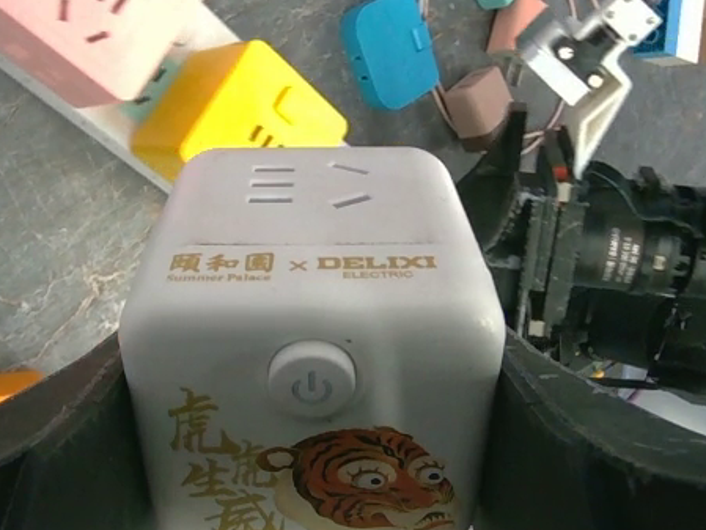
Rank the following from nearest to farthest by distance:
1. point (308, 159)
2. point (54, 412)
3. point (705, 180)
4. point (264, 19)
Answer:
1. point (54, 412)
2. point (308, 159)
3. point (264, 19)
4. point (705, 180)

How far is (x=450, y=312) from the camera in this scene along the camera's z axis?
0.326ft

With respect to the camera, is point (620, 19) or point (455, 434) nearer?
point (455, 434)

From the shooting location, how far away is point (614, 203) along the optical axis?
0.33 metres

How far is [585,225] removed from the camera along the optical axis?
33.3cm

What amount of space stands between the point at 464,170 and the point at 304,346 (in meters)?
0.40

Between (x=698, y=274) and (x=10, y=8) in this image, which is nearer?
(x=10, y=8)

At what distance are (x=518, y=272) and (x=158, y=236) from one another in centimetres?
22.7

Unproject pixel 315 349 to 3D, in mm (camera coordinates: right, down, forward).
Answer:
(-6, 12, 98)

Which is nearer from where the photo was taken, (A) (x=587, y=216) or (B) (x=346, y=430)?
(B) (x=346, y=430)

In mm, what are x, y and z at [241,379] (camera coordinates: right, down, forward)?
(-17, 17, 101)

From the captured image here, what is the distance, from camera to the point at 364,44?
0.39 metres

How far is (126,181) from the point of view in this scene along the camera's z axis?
1.087ft

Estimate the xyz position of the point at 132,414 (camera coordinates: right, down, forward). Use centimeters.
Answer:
(-3.5, 2.3, 10.6)

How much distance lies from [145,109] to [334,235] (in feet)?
0.65

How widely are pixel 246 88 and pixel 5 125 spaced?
4.54 inches

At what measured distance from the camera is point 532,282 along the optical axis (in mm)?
309

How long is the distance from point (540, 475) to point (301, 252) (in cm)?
4.6

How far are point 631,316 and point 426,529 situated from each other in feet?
1.53

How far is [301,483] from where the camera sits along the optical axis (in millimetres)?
111

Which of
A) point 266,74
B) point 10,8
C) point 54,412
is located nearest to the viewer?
point 54,412

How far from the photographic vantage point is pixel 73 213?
0.32 m

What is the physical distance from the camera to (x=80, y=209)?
12.57 inches
